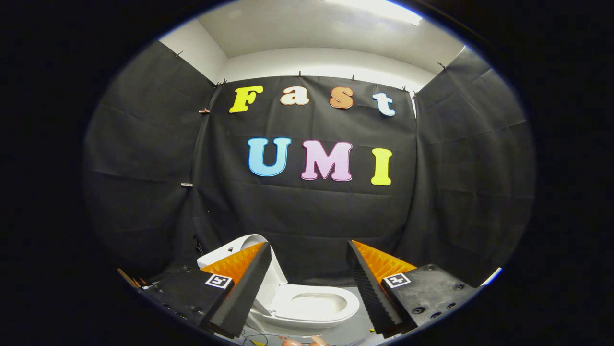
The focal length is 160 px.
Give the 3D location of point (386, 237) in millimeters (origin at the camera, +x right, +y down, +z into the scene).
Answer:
(518, 459, 933)

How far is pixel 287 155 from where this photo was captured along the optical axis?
0.997 meters

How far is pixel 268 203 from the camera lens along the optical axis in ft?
3.092

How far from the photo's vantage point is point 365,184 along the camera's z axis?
96.9 centimetres

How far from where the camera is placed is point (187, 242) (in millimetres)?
805

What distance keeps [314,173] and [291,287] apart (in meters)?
0.749

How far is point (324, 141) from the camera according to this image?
1017 mm

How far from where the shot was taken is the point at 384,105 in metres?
1.047

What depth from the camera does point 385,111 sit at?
3.412 ft

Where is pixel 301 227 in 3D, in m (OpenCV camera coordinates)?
(-0.065, 0.338, 0.928)

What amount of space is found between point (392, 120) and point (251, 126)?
1073mm

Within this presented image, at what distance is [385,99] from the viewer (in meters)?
1.053

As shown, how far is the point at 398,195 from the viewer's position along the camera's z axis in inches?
37.56

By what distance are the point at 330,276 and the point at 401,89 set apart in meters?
1.928

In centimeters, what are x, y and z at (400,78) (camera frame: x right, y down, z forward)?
(94.5, -123.3, 111.2)

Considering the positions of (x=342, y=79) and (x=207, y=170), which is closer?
(x=207, y=170)

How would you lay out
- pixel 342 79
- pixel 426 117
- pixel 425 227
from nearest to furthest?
pixel 425 227 < pixel 426 117 < pixel 342 79

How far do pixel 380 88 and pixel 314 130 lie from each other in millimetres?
803

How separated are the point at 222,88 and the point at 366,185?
5.342 ft

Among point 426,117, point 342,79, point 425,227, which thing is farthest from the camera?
point 342,79

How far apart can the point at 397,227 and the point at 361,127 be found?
858 mm

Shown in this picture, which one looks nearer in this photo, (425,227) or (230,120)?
(425,227)
